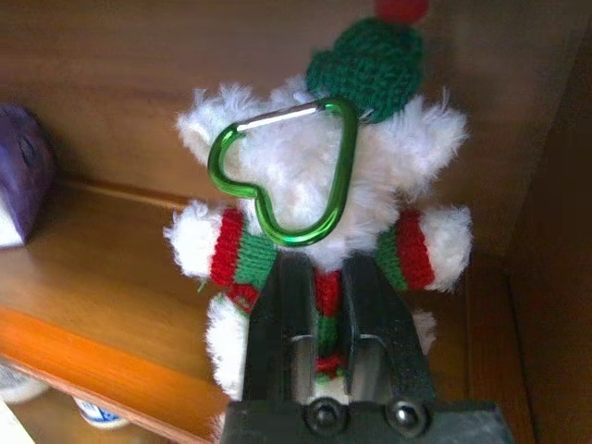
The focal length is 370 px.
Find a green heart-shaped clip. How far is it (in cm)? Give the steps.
Position in the image: (289, 238)
Endpoints: (274, 112), (310, 243)
Apparent size = √((310 - 274)² + (243 - 112)²) = 136 px
True size ≈ 3.3 cm
Distance = focal length · true size / apparent size = 370 · 3.3 / 136 = 9.0 cm
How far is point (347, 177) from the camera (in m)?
0.083
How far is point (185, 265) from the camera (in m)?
0.111
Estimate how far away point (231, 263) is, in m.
0.101
